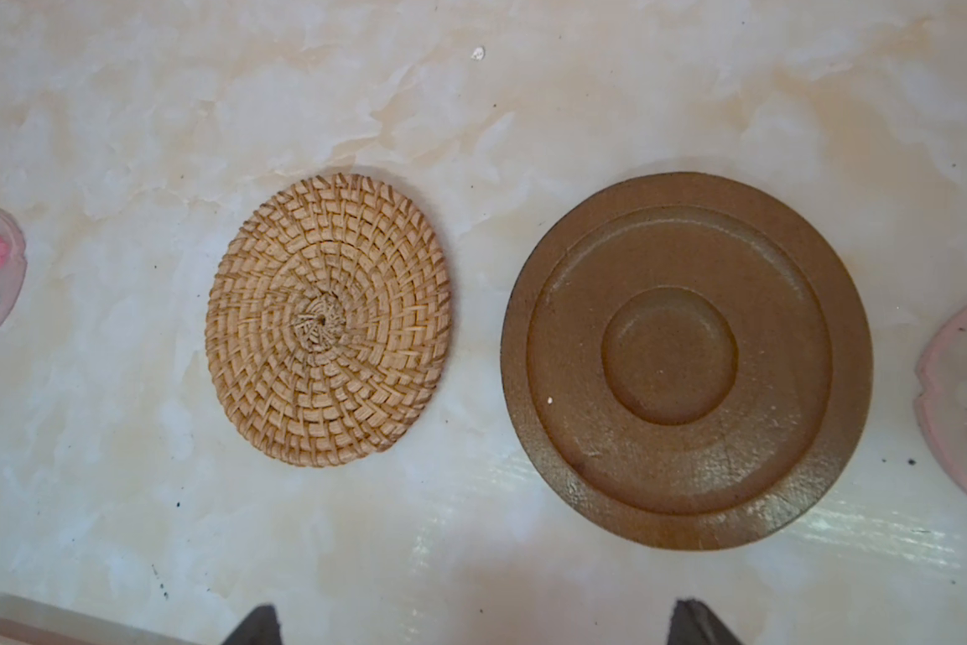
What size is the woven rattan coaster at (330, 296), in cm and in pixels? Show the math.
Physical span ≈ 10.5 cm
Edge pixels: (327, 176), (327, 465)
Apparent span = 465 - 176 = 289 px
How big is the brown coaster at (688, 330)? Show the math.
Physical span ≈ 10.8 cm
Edge pixels: (604, 526), (769, 196)
Apparent span = √((769 - 604)² + (526 - 196)²) = 369 px
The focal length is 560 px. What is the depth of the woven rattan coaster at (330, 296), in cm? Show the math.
Distance = focal length × physical span / apparent span = 560 × 10.5 / 289 = 20.3 cm
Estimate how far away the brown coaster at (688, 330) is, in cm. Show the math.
Distance = focal length × physical span / apparent span = 560 × 10.8 / 369 = 16.4 cm
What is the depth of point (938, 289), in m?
0.17
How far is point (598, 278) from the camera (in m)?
0.19
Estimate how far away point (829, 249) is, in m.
0.17
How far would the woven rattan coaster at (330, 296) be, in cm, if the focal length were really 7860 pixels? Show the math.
Distance = focal length × physical span / apparent span = 7860 × 10.5 / 289 = 285.6 cm
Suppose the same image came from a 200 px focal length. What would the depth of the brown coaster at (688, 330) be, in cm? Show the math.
Distance = focal length × physical span / apparent span = 200 × 10.8 / 369 = 5.9 cm
